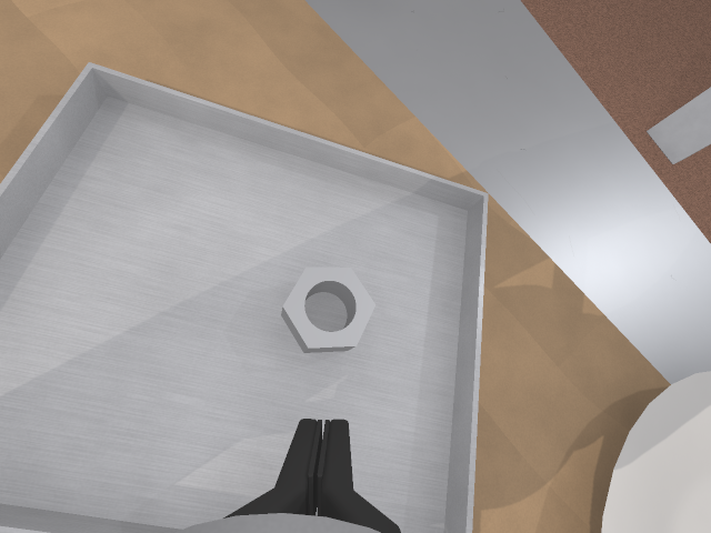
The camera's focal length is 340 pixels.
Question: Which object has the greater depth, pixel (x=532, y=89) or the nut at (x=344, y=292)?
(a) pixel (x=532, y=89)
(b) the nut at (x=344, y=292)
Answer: (a)

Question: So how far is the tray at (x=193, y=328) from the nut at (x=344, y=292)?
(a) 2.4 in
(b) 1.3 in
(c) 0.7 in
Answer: (a)

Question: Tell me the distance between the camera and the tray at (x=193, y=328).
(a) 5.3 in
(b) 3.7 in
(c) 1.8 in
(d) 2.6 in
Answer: (a)

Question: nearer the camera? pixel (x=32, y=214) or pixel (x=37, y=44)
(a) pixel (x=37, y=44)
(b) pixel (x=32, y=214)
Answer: (b)

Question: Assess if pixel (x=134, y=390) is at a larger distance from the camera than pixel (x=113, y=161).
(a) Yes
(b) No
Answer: (b)

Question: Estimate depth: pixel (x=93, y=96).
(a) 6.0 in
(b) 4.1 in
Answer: (a)

